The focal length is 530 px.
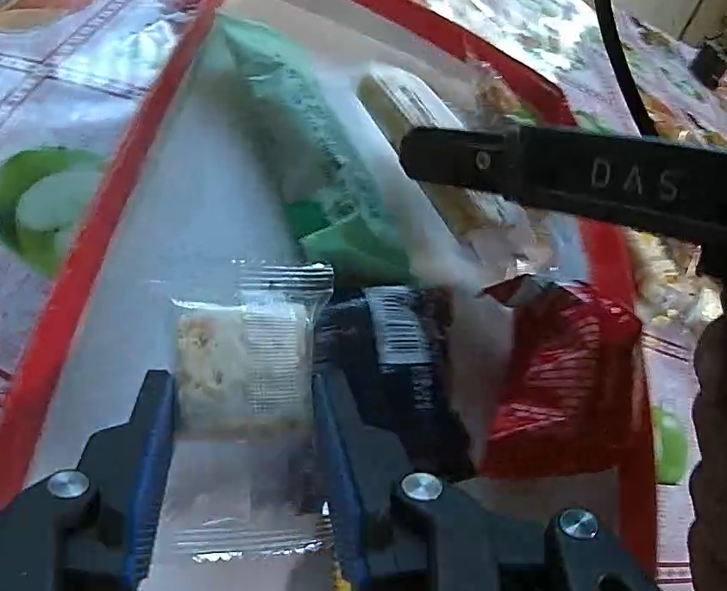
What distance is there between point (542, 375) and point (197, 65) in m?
0.159

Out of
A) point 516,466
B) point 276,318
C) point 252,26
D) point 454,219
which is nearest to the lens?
point 276,318

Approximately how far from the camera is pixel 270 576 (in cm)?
11.9

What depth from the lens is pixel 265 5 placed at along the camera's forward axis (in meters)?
0.220

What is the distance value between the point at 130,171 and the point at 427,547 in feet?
0.408

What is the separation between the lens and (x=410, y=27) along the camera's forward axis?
0.251 m

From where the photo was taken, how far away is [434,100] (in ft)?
0.636

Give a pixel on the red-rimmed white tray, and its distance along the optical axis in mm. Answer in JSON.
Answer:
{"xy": [109, 222], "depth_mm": 131}

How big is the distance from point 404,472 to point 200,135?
131 mm

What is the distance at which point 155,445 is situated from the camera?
3.41 inches

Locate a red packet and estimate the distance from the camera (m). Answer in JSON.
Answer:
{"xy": [567, 386], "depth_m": 0.148}

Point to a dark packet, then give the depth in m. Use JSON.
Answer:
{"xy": [407, 368], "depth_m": 0.144}

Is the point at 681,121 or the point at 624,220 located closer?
the point at 624,220

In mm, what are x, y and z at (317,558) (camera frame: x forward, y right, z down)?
(126, -9, 69)

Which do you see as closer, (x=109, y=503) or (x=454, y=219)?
(x=109, y=503)

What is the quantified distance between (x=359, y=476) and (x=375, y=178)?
0.398ft

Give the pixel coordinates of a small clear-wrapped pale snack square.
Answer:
[243, 368]

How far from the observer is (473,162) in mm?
144

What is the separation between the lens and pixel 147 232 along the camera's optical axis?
0.142 metres

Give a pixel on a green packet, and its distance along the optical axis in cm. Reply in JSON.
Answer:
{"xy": [316, 153], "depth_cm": 16.6}

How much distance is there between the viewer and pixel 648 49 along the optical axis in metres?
0.569

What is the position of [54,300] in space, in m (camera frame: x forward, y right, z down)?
(0.107, -0.070, 0.002)
